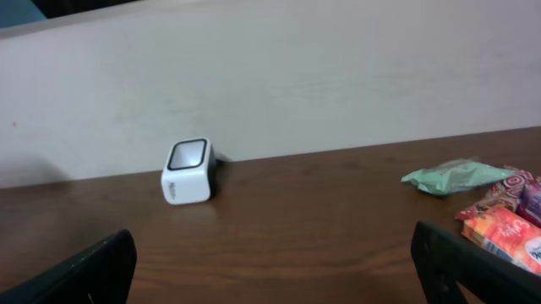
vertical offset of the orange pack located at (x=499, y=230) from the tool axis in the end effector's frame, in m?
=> down: 0.133 m
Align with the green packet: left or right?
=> right
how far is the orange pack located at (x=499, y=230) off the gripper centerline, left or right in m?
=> right: 0.253 m
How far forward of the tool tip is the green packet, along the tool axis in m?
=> 0.279 m
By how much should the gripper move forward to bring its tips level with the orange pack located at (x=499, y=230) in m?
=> 0.166 m
